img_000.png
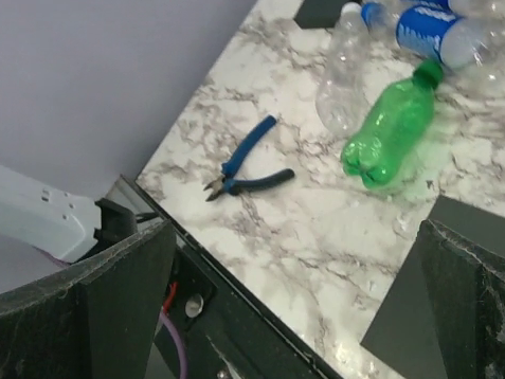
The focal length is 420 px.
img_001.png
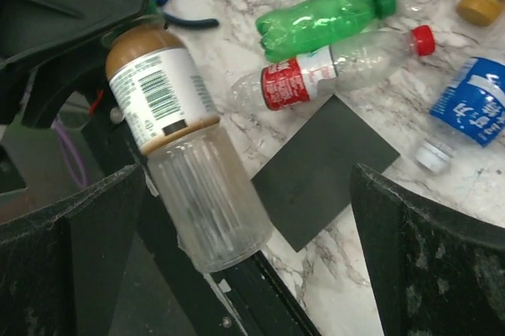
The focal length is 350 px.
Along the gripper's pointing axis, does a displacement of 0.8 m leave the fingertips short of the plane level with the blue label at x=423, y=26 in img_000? No.
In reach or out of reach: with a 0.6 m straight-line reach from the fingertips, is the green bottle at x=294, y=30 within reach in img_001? Yes.
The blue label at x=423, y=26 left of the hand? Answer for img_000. No.
